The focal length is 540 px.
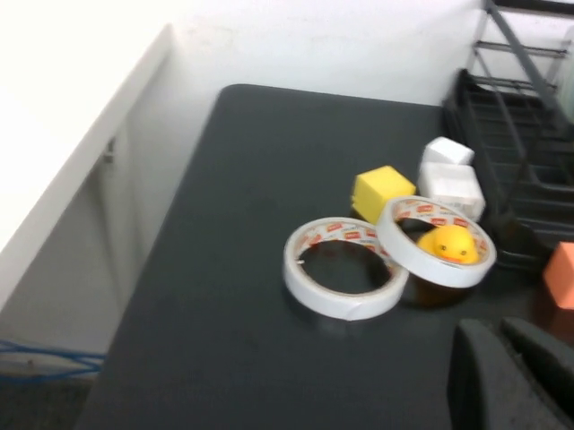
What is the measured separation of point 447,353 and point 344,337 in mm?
72

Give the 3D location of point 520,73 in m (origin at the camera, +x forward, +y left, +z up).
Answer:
(0.668, -0.289, 0.183)

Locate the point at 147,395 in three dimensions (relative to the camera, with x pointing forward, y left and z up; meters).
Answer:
(0.338, 0.084, -0.107)

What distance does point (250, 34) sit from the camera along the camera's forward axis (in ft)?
2.189

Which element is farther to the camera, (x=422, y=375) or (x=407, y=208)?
(x=407, y=208)

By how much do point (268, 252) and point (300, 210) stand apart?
6.3 centimetres

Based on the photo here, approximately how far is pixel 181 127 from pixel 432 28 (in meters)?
0.345

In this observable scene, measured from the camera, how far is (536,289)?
0.441 metres

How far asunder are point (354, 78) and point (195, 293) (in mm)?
390

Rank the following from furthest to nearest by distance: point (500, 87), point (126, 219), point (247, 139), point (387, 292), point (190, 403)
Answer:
point (126, 219), point (500, 87), point (247, 139), point (387, 292), point (190, 403)

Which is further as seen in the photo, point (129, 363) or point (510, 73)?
point (510, 73)

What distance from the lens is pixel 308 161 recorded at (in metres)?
0.556

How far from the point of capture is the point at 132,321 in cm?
38.2

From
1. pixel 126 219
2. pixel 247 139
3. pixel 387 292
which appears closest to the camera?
pixel 387 292

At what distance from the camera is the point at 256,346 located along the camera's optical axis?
37.1 cm

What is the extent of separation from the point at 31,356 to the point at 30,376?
4.08 inches

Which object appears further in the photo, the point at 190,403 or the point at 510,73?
the point at 510,73

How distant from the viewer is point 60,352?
1006 mm

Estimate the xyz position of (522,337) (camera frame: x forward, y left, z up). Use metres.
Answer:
(0.101, -0.044, -0.021)

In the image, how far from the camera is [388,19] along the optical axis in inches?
24.97

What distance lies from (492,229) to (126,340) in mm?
313

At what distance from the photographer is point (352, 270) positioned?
1.434 ft

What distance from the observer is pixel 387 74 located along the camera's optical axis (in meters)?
0.670
